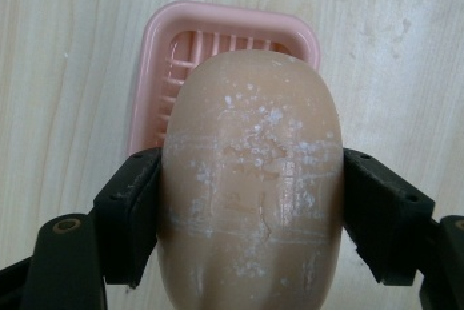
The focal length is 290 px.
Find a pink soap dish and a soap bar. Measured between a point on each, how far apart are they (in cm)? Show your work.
Pink soap dish: pixel (196, 31), depth ≈ 14.7 cm
Soap bar: pixel (251, 222), depth ≈ 7.1 cm
Gap across the image ≈ 8.1 cm
Depth gap = 14.7 - 7.1 = 7.6 cm
Straight-line distance = √(gap across the image² + depth gap²) = √(8.1² + 7.6²) = 11.1 cm
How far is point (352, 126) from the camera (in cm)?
16.4
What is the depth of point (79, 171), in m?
0.178
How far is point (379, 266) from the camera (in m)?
0.073
